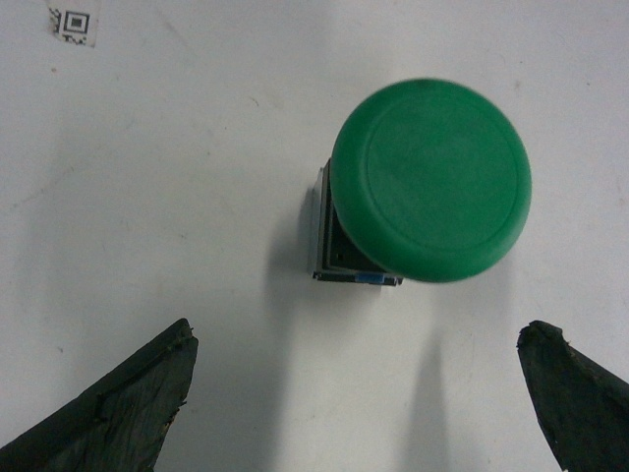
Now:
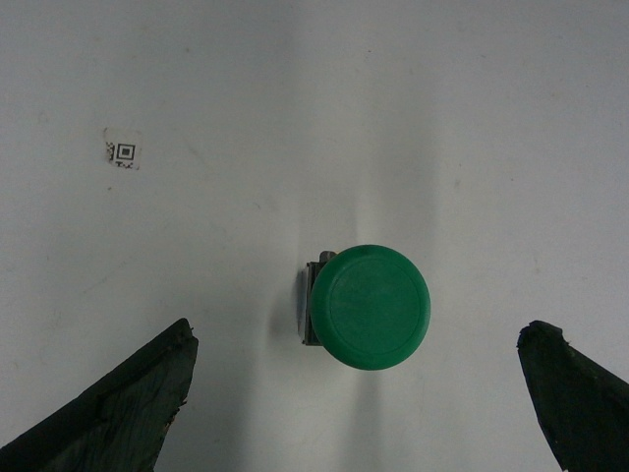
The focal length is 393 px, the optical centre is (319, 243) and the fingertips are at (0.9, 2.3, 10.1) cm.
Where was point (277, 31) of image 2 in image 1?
out of view
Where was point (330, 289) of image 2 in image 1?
[367, 138]
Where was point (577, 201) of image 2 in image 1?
out of view
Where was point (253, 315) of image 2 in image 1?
[246, 244]
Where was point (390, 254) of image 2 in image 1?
[465, 92]
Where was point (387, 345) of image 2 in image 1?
[466, 238]
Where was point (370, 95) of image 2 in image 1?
out of view
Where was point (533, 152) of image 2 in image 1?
[616, 51]
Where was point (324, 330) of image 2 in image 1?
[356, 210]
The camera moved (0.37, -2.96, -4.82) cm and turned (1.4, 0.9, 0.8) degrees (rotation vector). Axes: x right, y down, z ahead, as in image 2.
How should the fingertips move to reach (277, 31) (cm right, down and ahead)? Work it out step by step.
In image 1: out of view, so can't triangulate
Depth by eye ≈ 20.6 cm
Right of the camera = (x - centre x) · depth / focal length = (277 - 319) · 20.6 / 393 = -2.2 cm
Down from the camera = (y - centre y) · depth / focal length = (31 - 243) · 20.6 / 393 = -11.1 cm
From the fingertips = (right, down, depth) - fingertips = (-2.2, -11.1, 20.6) - (0.9, 2.3, 10.1) = (-3.1, -13.4, 10.5) cm
Would the fingertips close on that exact spot? no
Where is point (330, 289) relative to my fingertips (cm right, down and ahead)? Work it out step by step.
In image 1: (367, 138)
Lens distortion: small
Without the rotation = (367, 138) rotated by (-1.4, -0.9, -0.8) degrees = (359, 148)
Parallax in y = 148 - 289 = -141 px
Pixels from centre = 148 - 243 = -95 px
Depth = (focal length · move down - pixels from centre · move ahead) / parallax = (393 · (-2.96) - (-95) · (-4.82)) / (-141) = (-1163.28 - 457.9) / (-141) = -1621.18 / (-141) = 11.5 cm
Right of the camera = (x - centre x) · depth / focal length = (330 - 319) · 11.5 / 393 = 0.3 cm
Down from the camera = (y - centre y) · depth / focal length = (289 - 243) · 11.5 / 393 = 1.3 cm
From the fingertips = (right, down, depth) - fingertips = (0.3, 1.3, 11.5) - (0.9, 2.3, 10.1) = (-0.6, -1.0, 1.4) cm
Would the fingertips close on that exact spot? no
